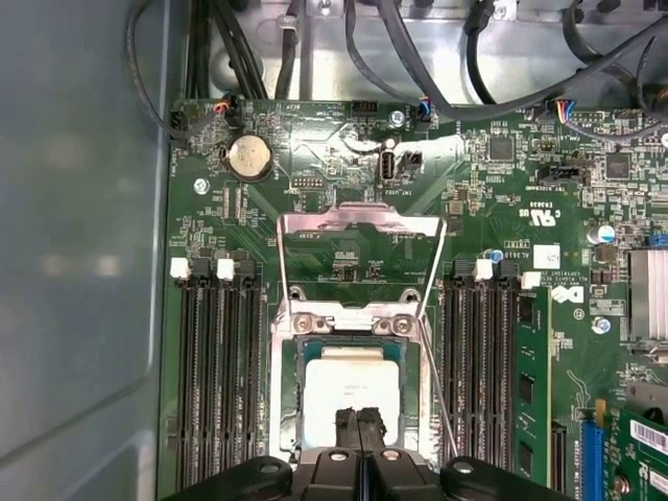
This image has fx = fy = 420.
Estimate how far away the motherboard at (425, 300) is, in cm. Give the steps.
Real span ≈ 23.0 cm
Edge pixels: (164, 299), (661, 301)
Span in pixels = √((661 − 164)² + (301 − 299)²) = 497 px
Distance from the camera = focal length × real span ÷ span in pixels = 420 × 23.0 ÷ 497 = 19.4 cm
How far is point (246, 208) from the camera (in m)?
0.201
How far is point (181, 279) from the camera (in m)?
0.184
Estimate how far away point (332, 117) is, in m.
0.203
